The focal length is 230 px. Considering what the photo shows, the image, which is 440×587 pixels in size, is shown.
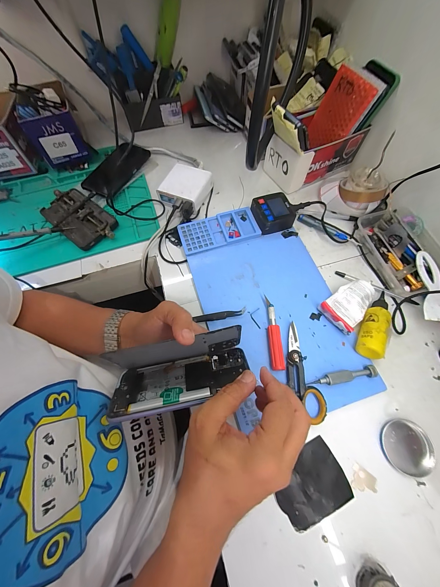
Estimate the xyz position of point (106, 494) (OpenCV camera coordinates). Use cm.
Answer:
(-12.1, 21.4, 24.2)

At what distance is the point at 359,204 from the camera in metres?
0.450

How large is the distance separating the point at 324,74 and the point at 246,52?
7.03 inches

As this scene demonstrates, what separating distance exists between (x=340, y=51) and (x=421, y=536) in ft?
2.703

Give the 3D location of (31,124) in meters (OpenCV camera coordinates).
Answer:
(-0.370, -0.331, 0.446)

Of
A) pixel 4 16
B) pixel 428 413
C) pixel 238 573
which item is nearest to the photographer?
pixel 238 573

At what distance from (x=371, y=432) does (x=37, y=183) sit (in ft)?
2.602

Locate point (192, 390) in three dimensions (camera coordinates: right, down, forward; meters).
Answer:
(-0.031, 0.109, 0.255)

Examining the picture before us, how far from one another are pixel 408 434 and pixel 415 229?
34.7 cm

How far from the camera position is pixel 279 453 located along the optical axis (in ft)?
0.575

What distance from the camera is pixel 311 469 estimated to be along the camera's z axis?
29.6cm

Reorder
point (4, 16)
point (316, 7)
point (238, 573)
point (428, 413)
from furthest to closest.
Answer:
point (316, 7), point (4, 16), point (428, 413), point (238, 573)

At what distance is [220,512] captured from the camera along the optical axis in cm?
18.2

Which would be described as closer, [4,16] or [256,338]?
[256,338]

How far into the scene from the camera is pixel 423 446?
0.309 m

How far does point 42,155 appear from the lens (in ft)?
1.616

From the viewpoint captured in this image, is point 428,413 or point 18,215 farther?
point 18,215

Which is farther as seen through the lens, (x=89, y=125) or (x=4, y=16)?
(x=89, y=125)

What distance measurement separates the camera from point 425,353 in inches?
14.29

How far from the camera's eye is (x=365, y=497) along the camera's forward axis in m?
0.287

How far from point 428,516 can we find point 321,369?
201 millimetres

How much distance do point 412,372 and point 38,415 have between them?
48.3 centimetres

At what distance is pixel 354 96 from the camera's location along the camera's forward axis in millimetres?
403
